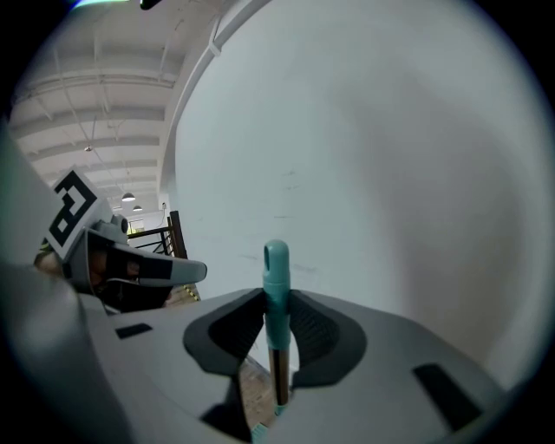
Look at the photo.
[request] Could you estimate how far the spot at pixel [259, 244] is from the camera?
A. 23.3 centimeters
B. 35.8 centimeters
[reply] B.
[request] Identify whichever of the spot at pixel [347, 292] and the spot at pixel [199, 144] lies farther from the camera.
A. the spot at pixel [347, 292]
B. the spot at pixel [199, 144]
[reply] B.
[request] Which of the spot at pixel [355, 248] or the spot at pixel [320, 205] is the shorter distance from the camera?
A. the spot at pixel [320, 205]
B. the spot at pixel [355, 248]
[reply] B.
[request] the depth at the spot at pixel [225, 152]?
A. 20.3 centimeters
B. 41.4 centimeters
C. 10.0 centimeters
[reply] B.
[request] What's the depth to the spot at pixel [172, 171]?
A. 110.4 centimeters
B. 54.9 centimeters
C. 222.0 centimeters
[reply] C.
